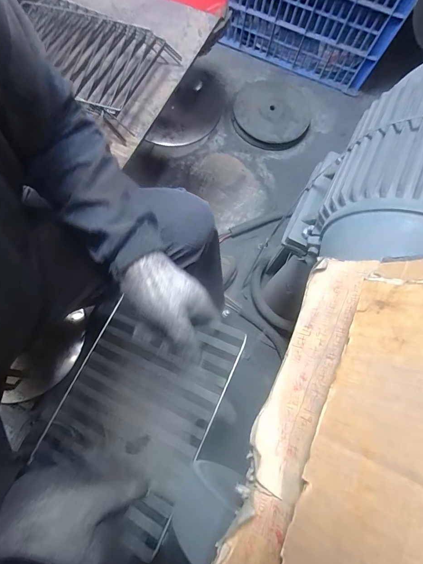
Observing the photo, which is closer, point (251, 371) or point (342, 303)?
point (342, 303)

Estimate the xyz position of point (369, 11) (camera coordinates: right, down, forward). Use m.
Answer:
(0.540, -0.935, 1.121)

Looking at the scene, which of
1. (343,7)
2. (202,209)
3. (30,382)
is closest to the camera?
(202,209)

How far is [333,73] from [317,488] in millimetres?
1618

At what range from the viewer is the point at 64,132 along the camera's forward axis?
1.130 ft

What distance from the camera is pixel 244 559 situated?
0.215m

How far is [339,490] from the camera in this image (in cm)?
17.4

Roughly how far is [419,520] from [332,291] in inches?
6.32

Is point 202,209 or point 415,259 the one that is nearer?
point 415,259

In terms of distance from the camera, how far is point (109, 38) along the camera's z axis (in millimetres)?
565

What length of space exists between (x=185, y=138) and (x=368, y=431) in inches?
46.59

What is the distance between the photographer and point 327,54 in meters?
1.312

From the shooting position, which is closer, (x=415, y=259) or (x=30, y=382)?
(x=415, y=259)

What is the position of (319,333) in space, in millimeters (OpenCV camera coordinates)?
(85, 40, 263)

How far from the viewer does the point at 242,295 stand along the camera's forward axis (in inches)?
39.79

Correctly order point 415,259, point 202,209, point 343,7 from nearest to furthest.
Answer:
point 415,259, point 202,209, point 343,7

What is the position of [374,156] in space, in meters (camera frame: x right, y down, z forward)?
(0.198, -0.155, 0.403)

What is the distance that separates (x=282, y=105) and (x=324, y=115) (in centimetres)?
19.1

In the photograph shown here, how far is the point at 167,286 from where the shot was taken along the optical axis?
372 millimetres

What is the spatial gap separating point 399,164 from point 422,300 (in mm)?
231

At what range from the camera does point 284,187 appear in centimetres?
114.6

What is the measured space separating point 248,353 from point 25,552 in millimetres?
720

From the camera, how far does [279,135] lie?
1187 millimetres
